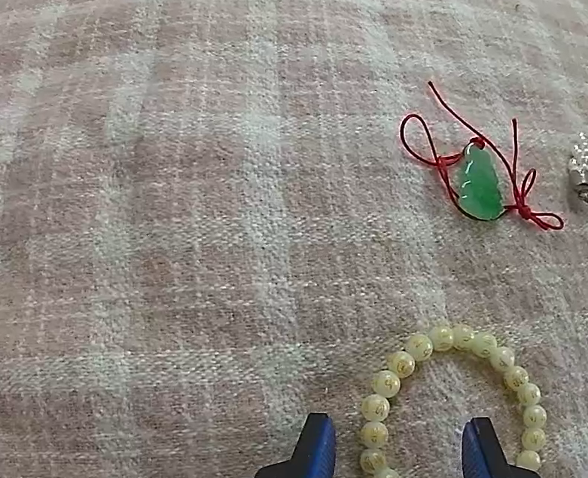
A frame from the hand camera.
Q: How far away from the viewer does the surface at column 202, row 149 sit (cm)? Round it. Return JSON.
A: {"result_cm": 15}
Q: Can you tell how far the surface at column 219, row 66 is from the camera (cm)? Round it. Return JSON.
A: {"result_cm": 17}
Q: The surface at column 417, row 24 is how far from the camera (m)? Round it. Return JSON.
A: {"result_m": 0.19}
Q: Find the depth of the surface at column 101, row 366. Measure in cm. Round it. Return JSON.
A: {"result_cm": 12}
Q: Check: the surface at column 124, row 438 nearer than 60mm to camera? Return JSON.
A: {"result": false}
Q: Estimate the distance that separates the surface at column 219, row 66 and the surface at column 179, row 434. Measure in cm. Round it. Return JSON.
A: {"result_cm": 13}
